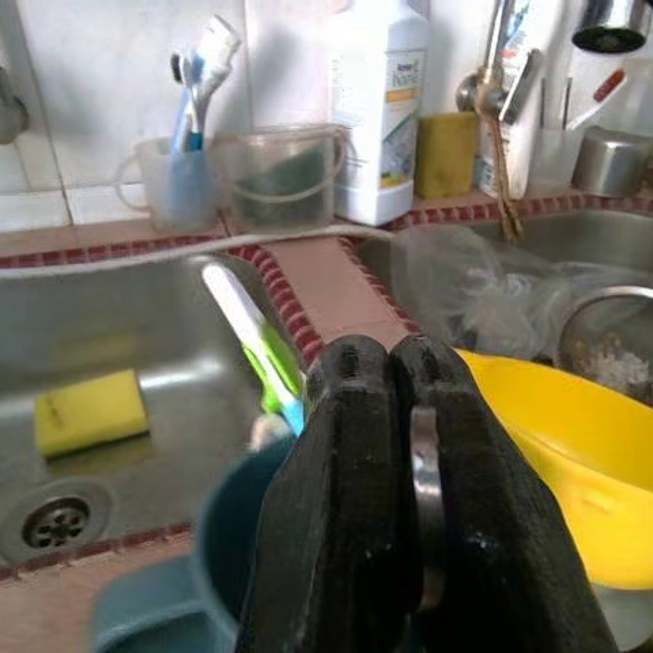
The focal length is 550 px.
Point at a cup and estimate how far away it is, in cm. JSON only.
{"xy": [181, 193], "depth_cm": 50.9}
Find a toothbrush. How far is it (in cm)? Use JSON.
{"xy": [265, 350], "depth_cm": 16.6}
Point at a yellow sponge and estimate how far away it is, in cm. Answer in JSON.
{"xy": [95, 411], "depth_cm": 50.7}
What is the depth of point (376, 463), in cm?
6.5
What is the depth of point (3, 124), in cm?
43.0
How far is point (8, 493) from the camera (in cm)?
46.0
